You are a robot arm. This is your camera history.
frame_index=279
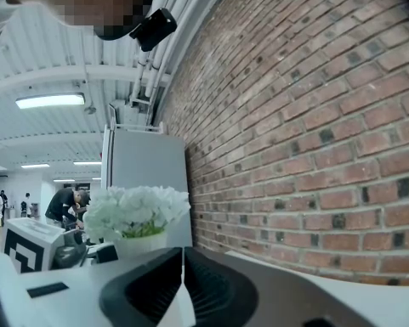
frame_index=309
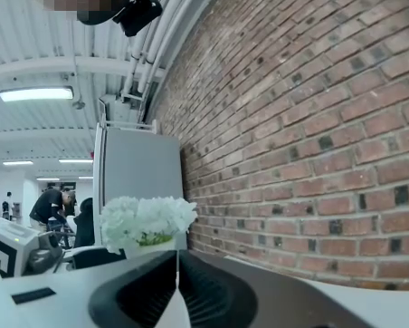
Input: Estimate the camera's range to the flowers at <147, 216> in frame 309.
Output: 12.3 cm
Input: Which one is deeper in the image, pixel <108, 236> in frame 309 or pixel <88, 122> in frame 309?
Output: pixel <88, 122> in frame 309
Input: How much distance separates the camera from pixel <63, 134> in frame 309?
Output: 217.2 cm
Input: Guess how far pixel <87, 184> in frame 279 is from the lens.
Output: 271.7 cm
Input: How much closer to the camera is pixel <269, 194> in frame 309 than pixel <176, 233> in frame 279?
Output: 24.4 cm
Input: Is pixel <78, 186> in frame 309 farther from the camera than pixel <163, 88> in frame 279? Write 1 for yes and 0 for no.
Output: 1
